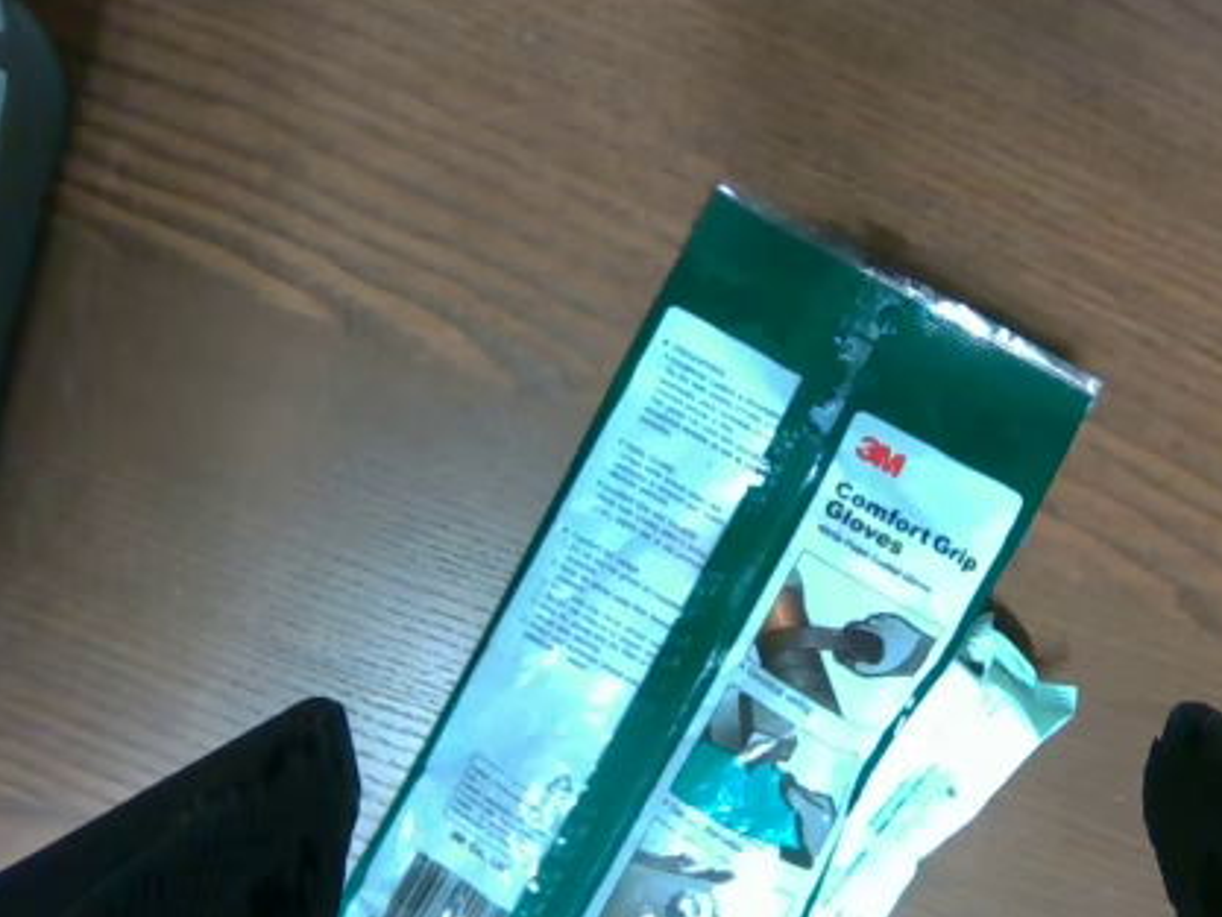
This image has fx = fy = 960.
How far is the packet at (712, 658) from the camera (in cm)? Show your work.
Physical size: about 12.9 cm
Edge pixels: (525, 559), (882, 748)
Size in pixels = sqrt((882 - 525)^2 + (748 - 559)^2) = 404 px
Depth = focal length * physical size / size in pixels = 960 * 12.9 / 404 = 30.7 cm
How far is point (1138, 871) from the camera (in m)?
0.339
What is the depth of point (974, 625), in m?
0.301
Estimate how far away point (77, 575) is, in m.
0.308
